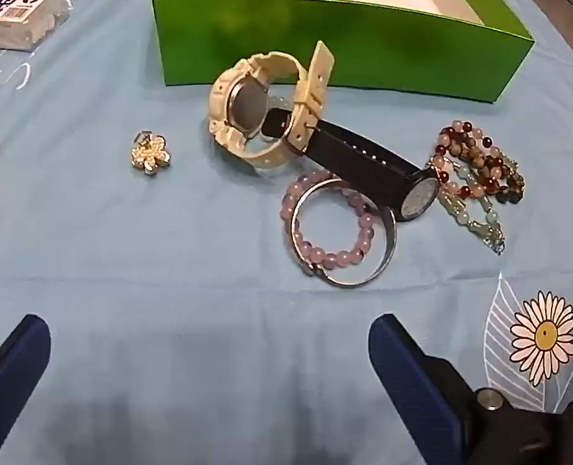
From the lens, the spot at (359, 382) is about 0.180 m away.
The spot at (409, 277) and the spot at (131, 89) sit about 0.212 m from each other.
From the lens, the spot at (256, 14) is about 0.195 m away.
